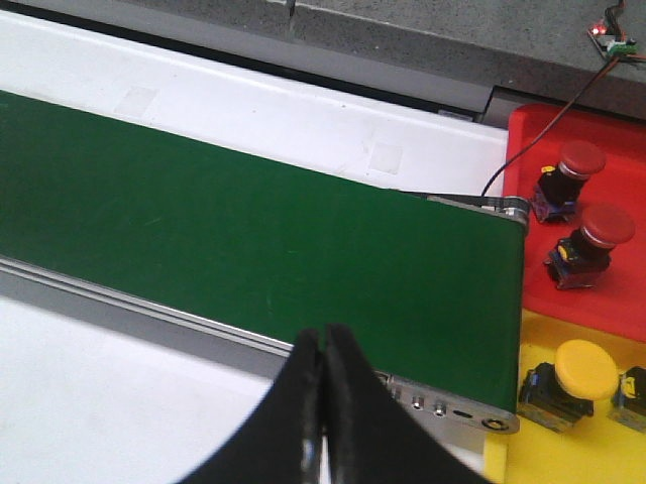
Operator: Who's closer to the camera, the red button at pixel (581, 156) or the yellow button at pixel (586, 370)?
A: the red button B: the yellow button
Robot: B
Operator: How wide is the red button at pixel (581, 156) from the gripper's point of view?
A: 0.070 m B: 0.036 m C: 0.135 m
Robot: B
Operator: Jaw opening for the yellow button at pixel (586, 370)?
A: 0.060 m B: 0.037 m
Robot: B
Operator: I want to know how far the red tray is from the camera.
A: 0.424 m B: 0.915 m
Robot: A
